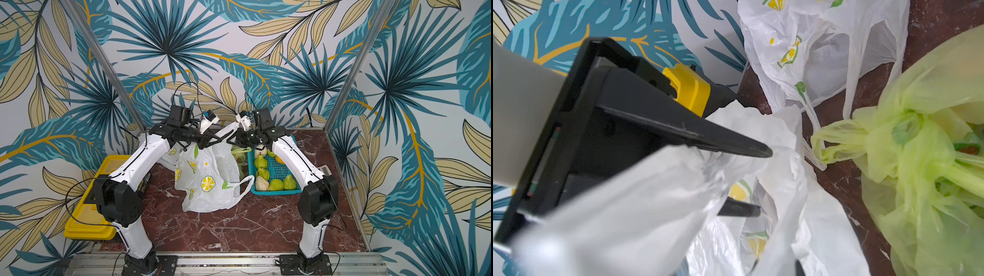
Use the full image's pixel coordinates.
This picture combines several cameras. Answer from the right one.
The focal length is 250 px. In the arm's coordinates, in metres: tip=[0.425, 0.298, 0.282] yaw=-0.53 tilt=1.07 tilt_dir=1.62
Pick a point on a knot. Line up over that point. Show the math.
Knot: pixel (905, 132)
Where the gripper would land: (918, 251)
Gap right in the image ~ 0.014 m (as if seen from straight overhead; perspective puts the point's pixel left of the landing spot)
Gap up in the image ~ 0.081 m
Image right, in the arm's axes = (cos(yaw), sin(yaw)) = (cos(-0.53), sin(-0.53)) = (0.863, -0.506)
Image up, in the arm's axes = (-sin(yaw), cos(yaw)) = (0.506, 0.863)
Move = gap right * image right + gap up * image up = 0.014 * (0.863, -0.506) + 0.081 * (0.506, 0.863) = (0.053, 0.063) m
New position = tip + move = (0.425, 0.298) + (0.053, 0.063) = (0.478, 0.361) m
Distance to move = sqrt(0.053**2 + 0.063**2) = 0.082 m
Lined up before moving (within 0.02 m)? 0.082 >= 0.02, so no
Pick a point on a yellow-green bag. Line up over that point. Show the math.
Yellow-green bag: pixel (967, 101)
Where the gripper would land: (918, 251)
Gap right in the image ~ 0.056 m
Gap up in the image ~ 0.095 m
Image right, in the arm's axes = (cos(yaw), sin(yaw)) = (cos(-0.53), sin(-0.53)) = (0.863, -0.506)
Image up, in the arm's axes = (-sin(yaw), cos(yaw)) = (0.506, 0.863)
Move = gap right * image right + gap up * image up = 0.056 * (0.863, -0.506) + 0.095 * (0.506, 0.863) = (0.096, 0.054) m
New position = tip + move = (0.425, 0.298) + (0.096, 0.054) = (0.521, 0.352) m
Distance to move = sqrt(0.096**2 + 0.054**2) = 0.110 m
Lined up before moving (within 0.02 m)? 0.110 >= 0.02, so no
